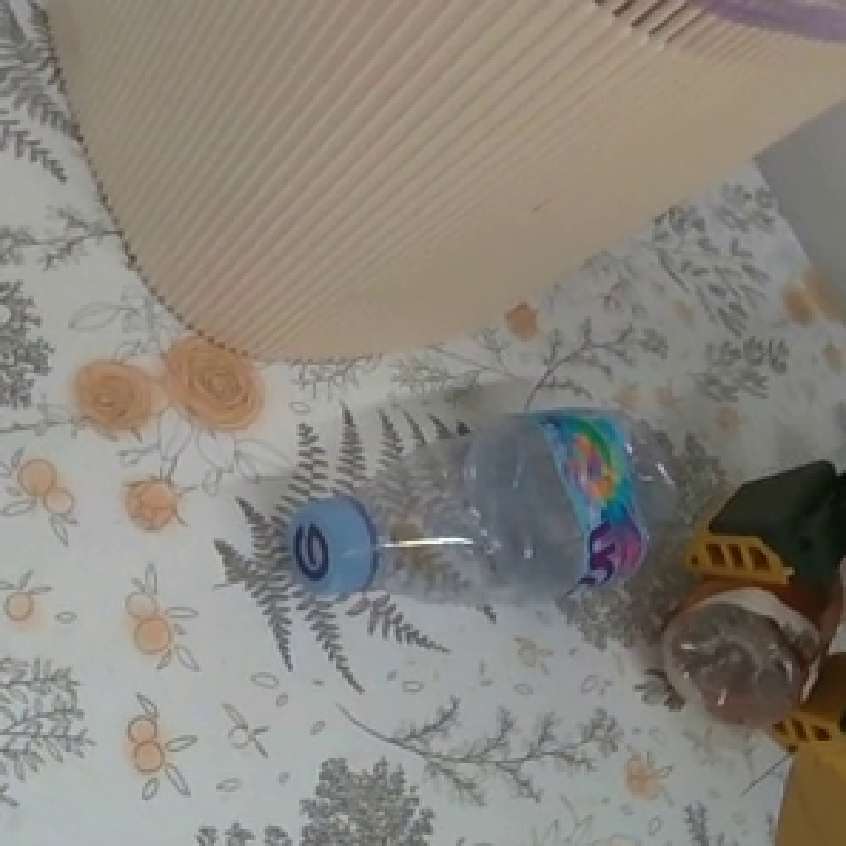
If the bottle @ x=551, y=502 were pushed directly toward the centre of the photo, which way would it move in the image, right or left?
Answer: Left.
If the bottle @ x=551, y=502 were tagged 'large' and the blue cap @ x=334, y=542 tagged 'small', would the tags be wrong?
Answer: No.
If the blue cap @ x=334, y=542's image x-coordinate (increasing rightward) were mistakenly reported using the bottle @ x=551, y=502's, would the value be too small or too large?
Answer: Too large.
